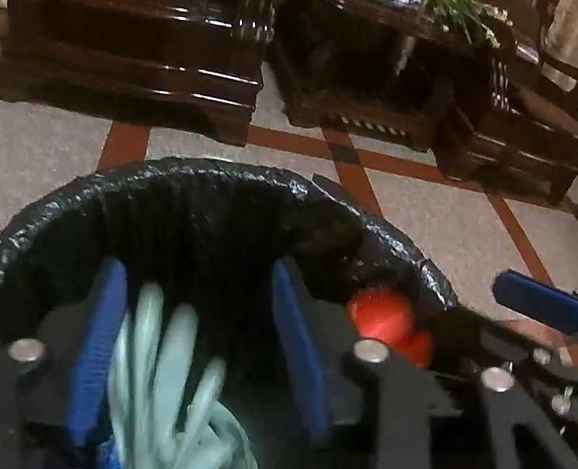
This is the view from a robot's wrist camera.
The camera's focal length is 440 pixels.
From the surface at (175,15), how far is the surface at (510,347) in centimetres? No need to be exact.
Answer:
114
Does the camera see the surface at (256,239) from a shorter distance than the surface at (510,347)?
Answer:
no
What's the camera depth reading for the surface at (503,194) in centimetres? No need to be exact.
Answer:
174
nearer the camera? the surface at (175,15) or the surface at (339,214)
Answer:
surface at (339,214)
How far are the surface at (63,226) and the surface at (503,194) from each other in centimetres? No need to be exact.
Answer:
185
